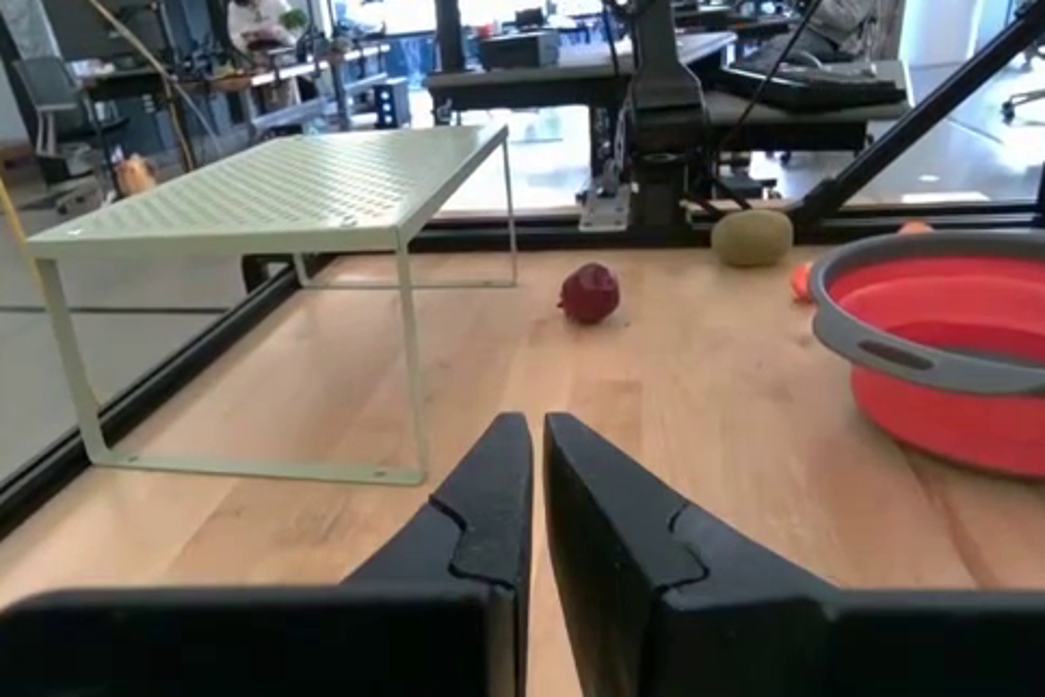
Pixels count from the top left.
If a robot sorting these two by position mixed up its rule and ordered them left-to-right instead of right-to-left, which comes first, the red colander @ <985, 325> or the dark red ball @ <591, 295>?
The dark red ball.
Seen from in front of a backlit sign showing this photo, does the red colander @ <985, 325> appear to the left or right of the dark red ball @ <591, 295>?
Right.
